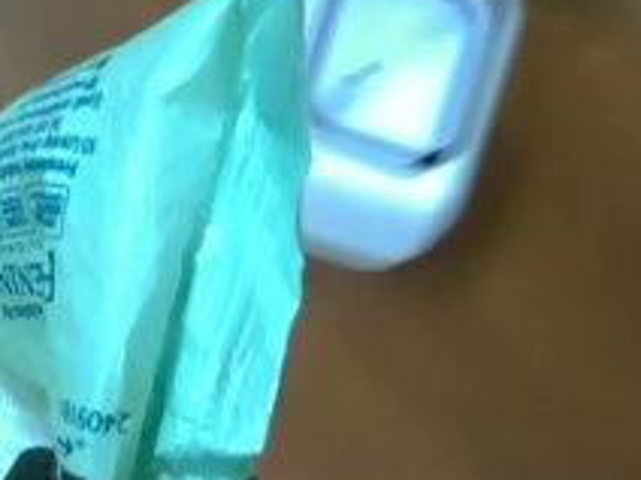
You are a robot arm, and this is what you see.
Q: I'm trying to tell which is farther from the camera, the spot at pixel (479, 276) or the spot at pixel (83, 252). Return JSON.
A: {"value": "spot at pixel (479, 276)"}
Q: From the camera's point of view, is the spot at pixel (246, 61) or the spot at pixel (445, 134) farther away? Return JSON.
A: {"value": "spot at pixel (445, 134)"}
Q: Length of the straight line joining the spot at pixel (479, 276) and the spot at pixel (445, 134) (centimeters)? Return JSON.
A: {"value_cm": 9.6}
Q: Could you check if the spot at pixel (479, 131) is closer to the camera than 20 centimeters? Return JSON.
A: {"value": false}
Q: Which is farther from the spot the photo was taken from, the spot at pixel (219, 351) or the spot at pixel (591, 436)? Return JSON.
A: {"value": "spot at pixel (591, 436)"}
